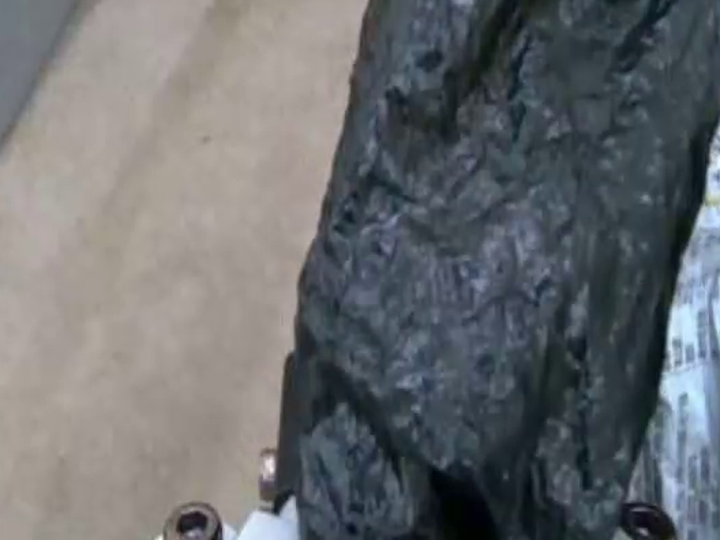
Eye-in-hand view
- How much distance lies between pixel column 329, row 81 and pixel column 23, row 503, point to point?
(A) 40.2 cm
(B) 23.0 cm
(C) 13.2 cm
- (A)
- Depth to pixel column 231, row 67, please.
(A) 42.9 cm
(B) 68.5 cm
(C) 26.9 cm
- (B)
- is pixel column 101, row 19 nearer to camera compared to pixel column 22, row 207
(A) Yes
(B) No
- (B)
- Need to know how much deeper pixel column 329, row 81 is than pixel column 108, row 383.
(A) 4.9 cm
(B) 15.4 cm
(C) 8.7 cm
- (B)
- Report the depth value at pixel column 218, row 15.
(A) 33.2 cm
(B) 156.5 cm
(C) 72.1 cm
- (C)
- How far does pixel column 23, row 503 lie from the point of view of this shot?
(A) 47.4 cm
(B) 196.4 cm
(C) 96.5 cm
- (A)
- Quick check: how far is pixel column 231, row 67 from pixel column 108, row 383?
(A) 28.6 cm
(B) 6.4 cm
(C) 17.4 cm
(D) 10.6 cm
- (A)
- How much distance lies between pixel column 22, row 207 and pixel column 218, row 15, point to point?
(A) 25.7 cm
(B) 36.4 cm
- (A)
